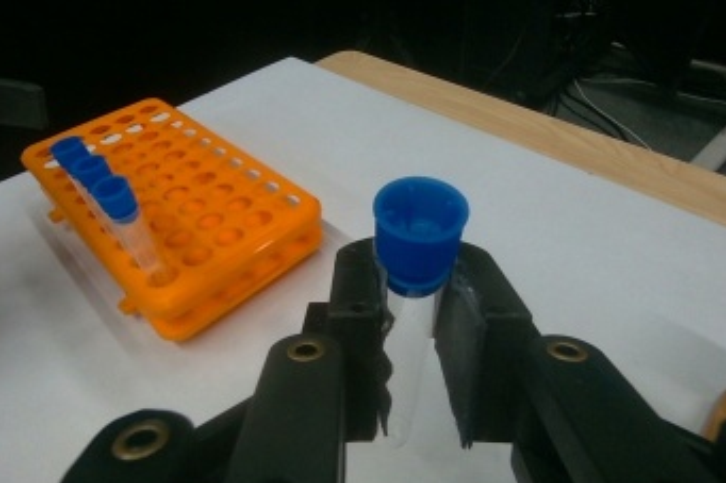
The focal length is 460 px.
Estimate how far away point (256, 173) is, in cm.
33.2
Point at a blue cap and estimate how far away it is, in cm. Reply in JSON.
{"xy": [422, 209], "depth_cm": 7.2}
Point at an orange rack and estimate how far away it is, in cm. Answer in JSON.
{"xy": [231, 218], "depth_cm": 29.6}
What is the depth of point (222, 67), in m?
1.217
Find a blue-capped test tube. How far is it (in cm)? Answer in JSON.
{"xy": [111, 190], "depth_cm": 21.3}
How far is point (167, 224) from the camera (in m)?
0.299
